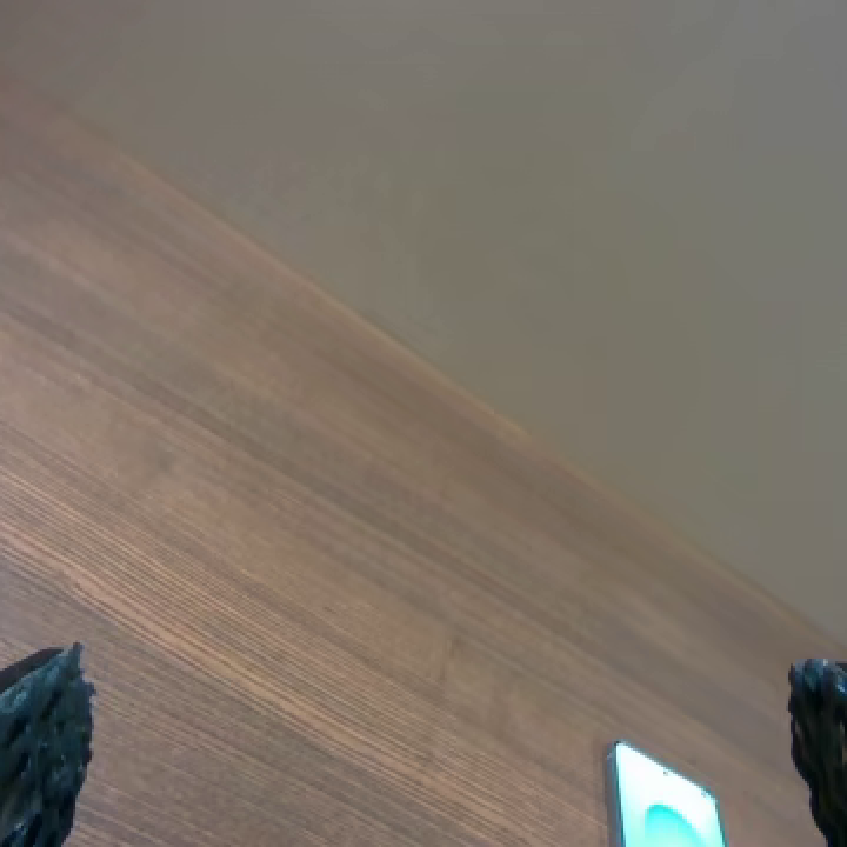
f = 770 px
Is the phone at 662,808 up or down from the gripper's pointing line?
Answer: Down
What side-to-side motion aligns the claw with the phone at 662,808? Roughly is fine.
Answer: Right by 0.10 meters
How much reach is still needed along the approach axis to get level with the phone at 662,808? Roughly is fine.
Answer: About 0.18 meters
